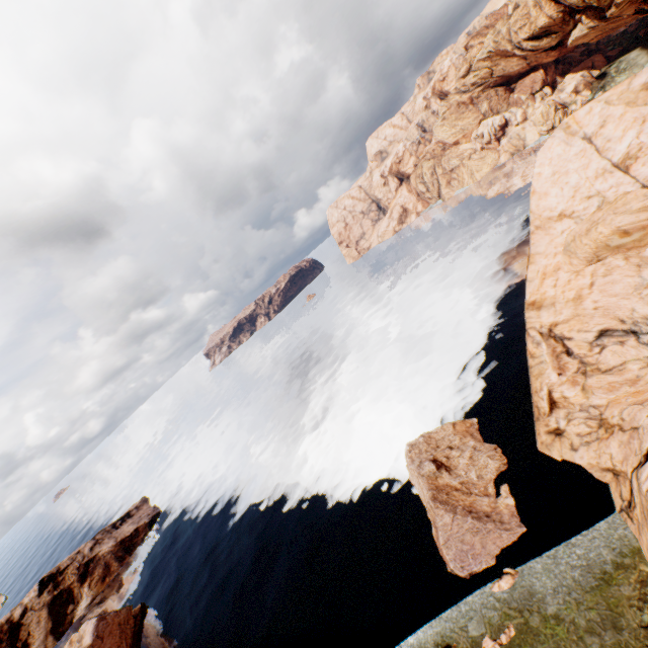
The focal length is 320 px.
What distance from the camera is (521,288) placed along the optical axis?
1821 inches

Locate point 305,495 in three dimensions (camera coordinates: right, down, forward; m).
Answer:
(-2.51, 23.01, 43.44)

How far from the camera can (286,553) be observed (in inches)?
1481

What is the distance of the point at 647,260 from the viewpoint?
21.1 meters

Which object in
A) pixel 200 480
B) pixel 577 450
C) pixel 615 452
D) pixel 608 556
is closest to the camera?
pixel 608 556

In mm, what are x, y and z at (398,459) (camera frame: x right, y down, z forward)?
(8484, 15410, 36938)

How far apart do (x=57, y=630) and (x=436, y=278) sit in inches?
3958

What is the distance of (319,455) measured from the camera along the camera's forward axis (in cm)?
4859

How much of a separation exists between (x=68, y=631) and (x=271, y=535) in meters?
54.1

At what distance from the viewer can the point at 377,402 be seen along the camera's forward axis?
49.0 m

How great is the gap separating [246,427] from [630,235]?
77.2 m

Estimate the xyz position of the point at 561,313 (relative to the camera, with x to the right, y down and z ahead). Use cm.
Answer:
(1974, -88, 2694)

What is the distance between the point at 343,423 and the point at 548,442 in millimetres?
29416

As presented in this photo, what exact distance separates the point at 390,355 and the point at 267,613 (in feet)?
126

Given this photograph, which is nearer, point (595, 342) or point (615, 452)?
point (615, 452)

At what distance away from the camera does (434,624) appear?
22.5 meters

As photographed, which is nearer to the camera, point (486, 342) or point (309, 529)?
point (309, 529)

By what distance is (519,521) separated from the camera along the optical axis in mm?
23859

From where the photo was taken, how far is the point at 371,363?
6025cm

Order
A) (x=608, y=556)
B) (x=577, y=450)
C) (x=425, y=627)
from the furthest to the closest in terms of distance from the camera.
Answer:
(x=577, y=450), (x=425, y=627), (x=608, y=556)

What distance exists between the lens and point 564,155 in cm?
2377

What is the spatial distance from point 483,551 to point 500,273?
139 ft

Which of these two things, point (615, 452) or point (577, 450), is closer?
point (615, 452)
